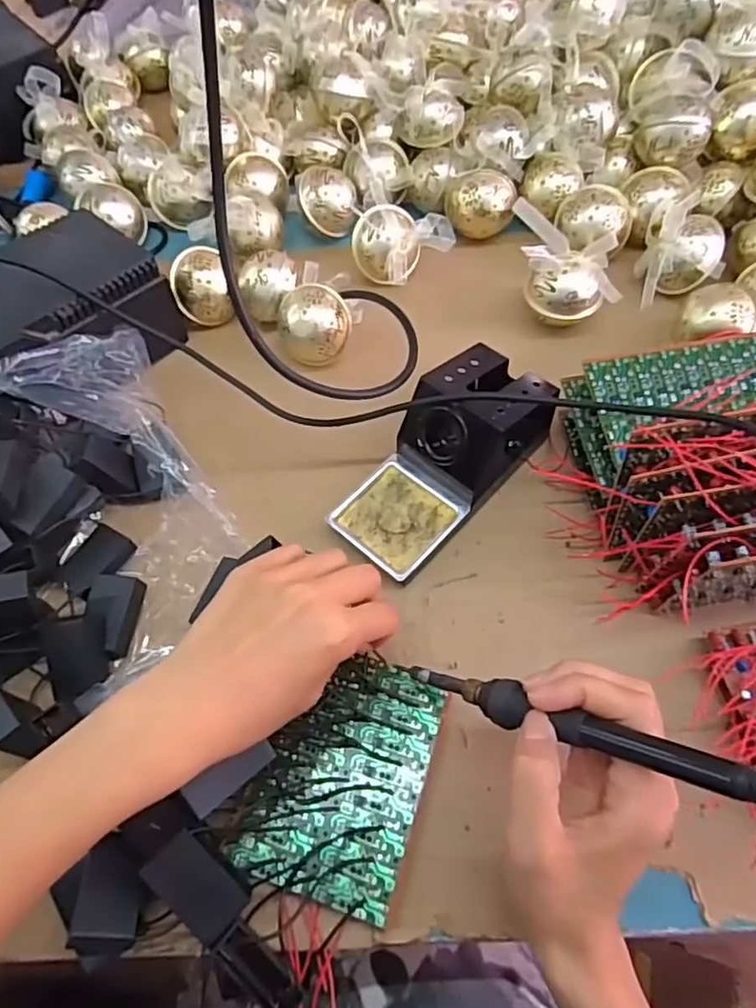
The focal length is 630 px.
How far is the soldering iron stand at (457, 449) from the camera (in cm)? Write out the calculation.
Opposite edges: (535, 375), (375, 566)
Real size ≈ 16.5 cm
Size in pixels = √((535 - 375)² + (566 - 375)²) = 249 px
Depth = focal length × real size / size in pixels = 630 × 16.5 / 249 = 41.7 cm
